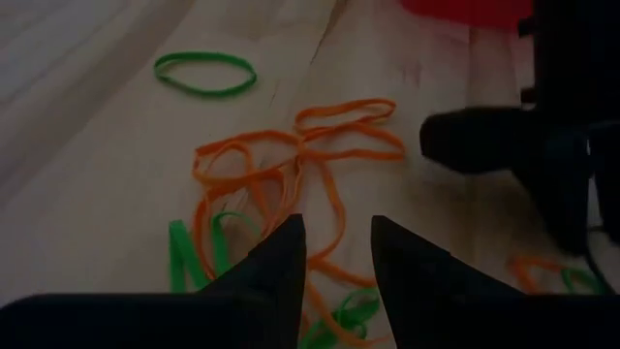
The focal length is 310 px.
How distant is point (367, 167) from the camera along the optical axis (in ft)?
0.689

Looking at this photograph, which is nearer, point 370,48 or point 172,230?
point 172,230

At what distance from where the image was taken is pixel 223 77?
233 mm

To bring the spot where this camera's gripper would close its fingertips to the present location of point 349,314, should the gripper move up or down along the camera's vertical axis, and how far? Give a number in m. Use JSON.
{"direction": "down", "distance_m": 0.050}

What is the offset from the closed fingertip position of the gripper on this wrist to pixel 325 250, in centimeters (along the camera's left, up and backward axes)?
(0.3, -2.1, -6.3)

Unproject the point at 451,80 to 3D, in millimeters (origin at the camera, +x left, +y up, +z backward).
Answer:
(-124, 85, -276)

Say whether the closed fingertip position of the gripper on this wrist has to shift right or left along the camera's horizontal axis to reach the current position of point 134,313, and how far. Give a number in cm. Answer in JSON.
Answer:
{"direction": "left", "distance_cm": 3.0}

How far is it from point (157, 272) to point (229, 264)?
35mm

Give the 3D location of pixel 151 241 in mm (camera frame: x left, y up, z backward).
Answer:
(83, -33, -161)

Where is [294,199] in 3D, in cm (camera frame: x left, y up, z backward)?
(1.0, -1.3, -18.6)

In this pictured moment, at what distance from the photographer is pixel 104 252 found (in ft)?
0.508

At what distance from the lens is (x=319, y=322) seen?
153mm

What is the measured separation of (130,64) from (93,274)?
0.152m

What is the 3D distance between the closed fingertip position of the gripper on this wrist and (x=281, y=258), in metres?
0.040

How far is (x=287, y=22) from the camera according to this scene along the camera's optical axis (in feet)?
0.925

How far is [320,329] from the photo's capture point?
151mm

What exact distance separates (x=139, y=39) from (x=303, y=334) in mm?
241

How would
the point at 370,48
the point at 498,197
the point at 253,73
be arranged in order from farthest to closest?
the point at 370,48
the point at 253,73
the point at 498,197

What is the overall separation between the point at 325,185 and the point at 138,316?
164 millimetres

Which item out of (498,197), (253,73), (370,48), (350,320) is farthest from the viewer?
(370,48)

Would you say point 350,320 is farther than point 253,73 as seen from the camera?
No

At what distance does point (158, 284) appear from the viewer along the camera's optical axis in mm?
151

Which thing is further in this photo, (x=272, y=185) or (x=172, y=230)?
(x=272, y=185)

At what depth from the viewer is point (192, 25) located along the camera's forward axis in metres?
0.259

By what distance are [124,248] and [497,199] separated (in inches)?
9.03

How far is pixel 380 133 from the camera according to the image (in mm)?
225

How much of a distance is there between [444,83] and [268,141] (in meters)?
0.167
